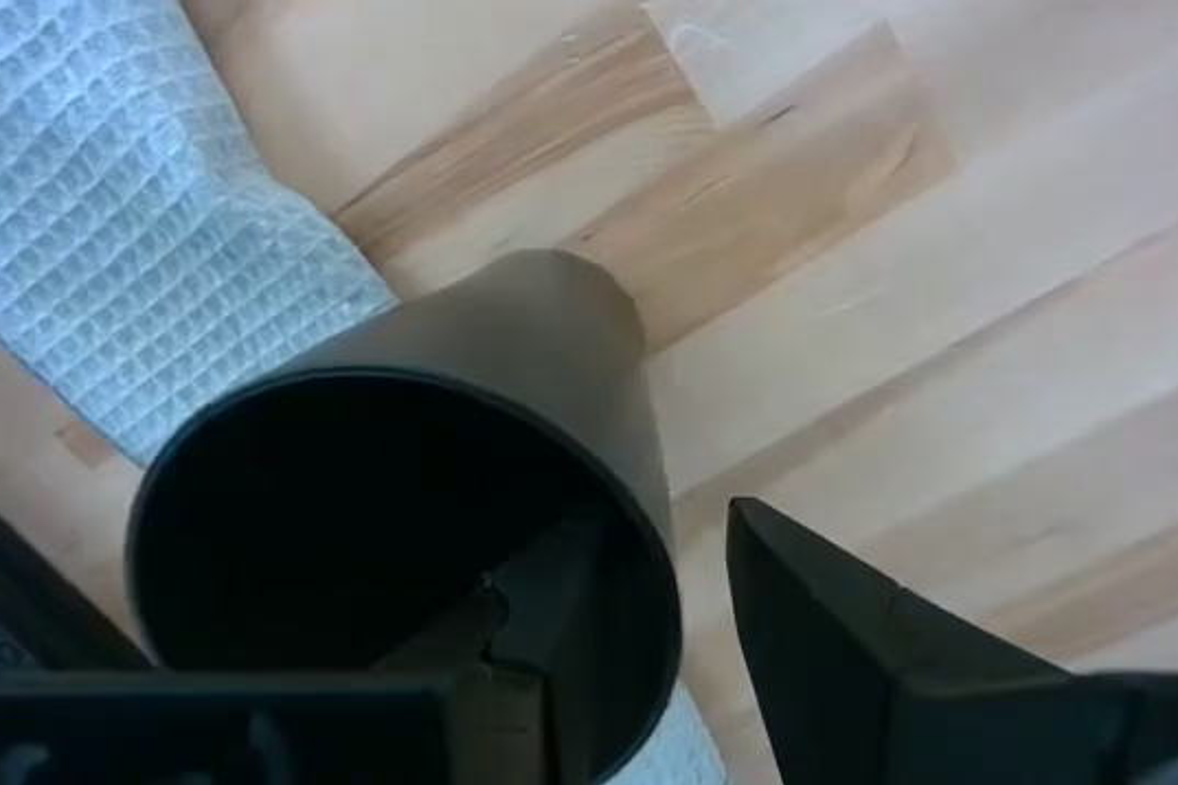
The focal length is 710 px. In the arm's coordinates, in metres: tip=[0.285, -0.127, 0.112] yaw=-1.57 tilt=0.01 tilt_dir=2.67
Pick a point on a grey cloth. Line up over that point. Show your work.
Grey cloth: pixel (137, 209)
Spot straight below the gripper: (639, 338)
Offset right in the image ≈ -0.133 m
Offset up in the image ≈ 0.040 m
Image right, in the arm's axes = (cos(yaw), sin(yaw)) = (cos(-1.57), sin(-1.57)) = (0.001, -1.000)
Image up, in the arm's axes = (-sin(yaw), cos(yaw)) = (1.000, 0.001)
Move = offset right × image right + offset up × image up = -0.133 × (0.001, -1.000) + 0.040 × (1.000, 0.001) = (0.040, 0.133) m
Goal = tip + move = (0.285, -0.127) + (0.040, 0.133) = (0.325, 0.006) m
Length of the move = √(0.040² + 0.133²) = 0.139 m
Lined up before moving (within 0.02 m)? 0.139 ≥ 0.02, so no
